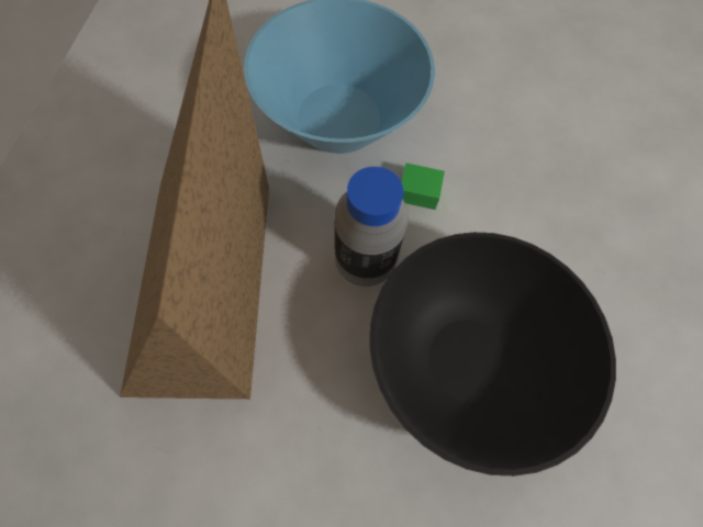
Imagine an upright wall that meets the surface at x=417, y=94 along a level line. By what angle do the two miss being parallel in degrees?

29 deg

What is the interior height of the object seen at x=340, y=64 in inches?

2.1 inches

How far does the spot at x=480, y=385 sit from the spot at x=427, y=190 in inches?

5.3 inches

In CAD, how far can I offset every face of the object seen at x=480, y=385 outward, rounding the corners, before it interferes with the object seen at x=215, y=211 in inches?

2.7 inches

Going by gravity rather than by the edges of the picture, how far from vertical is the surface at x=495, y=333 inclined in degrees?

87 deg

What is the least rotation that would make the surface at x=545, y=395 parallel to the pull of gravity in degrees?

43 deg

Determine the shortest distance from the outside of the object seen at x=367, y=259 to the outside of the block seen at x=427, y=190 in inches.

1.2 inches

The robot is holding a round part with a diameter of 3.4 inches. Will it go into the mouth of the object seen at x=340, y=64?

yes

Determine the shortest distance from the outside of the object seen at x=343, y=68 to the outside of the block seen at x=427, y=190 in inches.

1.0 inches

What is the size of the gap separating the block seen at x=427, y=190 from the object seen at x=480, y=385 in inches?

2.0 inches

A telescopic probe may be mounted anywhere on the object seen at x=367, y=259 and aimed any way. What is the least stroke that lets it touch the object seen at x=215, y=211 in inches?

1.9 inches

